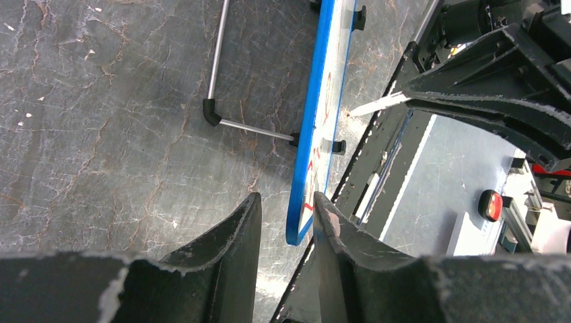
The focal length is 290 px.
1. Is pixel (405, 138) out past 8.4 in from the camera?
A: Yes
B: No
A
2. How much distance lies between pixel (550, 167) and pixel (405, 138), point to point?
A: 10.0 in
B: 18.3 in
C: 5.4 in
A
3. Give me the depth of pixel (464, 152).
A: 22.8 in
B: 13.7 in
A
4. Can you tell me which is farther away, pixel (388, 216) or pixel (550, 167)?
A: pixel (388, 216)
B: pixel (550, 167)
A
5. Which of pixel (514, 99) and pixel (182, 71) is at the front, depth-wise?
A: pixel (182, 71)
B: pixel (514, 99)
B
